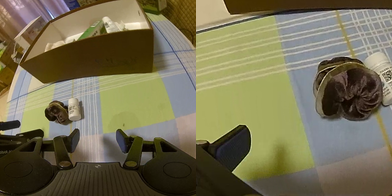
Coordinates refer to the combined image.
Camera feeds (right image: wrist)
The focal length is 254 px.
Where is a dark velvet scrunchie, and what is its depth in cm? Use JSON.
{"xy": [349, 91], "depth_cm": 20.4}
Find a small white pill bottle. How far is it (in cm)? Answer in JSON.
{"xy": [386, 78], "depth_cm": 22.8}
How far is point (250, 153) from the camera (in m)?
0.214
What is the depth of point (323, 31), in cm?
27.8
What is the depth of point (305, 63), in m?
0.259
